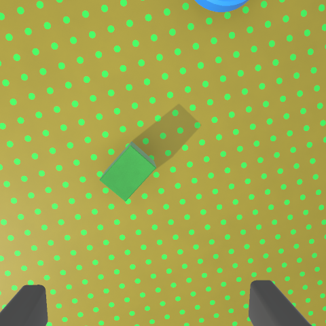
Question: State whether the block appears left or right of the gripper.
Answer: Left, I think.

Question: How far is the block in front of your fingers, counting only the gripper's forward direction in millimeters?
Answer: 173 mm ahead.

Question: In its own camera frame, must the tool tip rise or drop to point straight at the block?
Answer: Camera frame says up.

